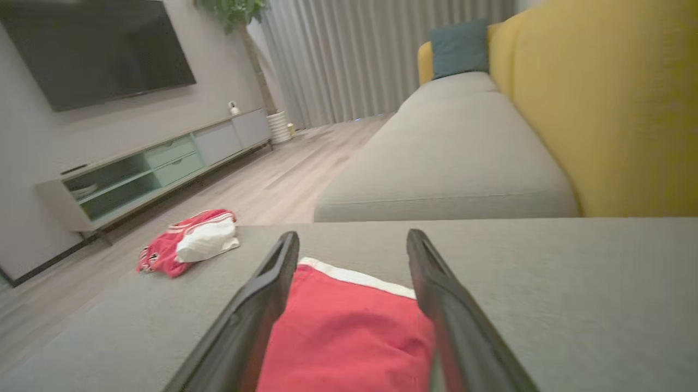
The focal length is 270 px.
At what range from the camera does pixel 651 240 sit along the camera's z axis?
0.265 metres

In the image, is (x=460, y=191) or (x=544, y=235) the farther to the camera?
(x=460, y=191)

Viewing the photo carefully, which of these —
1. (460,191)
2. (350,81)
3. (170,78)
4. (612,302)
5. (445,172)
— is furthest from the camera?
(350,81)

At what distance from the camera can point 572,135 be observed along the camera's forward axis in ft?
1.752

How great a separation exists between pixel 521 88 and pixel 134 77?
2761 millimetres

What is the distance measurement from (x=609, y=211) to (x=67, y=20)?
3.046 m

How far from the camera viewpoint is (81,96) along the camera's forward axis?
1819 millimetres

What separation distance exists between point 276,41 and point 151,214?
2.943 metres

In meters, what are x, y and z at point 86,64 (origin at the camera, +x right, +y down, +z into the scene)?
(-1.897, -1.110, 1.839)

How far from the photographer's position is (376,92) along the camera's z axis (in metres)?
3.606

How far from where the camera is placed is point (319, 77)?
3.757m

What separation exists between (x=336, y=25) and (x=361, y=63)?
552mm

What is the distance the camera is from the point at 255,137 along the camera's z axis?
9.903ft

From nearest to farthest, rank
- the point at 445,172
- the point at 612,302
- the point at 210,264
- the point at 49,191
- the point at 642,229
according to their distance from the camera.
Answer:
the point at 612,302
the point at 642,229
the point at 210,264
the point at 445,172
the point at 49,191

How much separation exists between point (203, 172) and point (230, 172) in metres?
0.399

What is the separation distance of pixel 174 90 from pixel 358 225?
9.789 feet

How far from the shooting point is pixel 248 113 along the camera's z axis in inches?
115.01

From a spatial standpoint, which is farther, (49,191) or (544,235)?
(49,191)

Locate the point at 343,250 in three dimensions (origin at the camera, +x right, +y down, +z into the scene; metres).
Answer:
(-0.007, 0.046, 0.376)

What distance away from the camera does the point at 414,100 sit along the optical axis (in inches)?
61.92

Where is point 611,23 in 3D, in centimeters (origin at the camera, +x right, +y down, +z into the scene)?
(40.2, -30.0, 38.5)

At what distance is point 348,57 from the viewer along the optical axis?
3502 mm

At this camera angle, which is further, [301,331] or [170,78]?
[170,78]
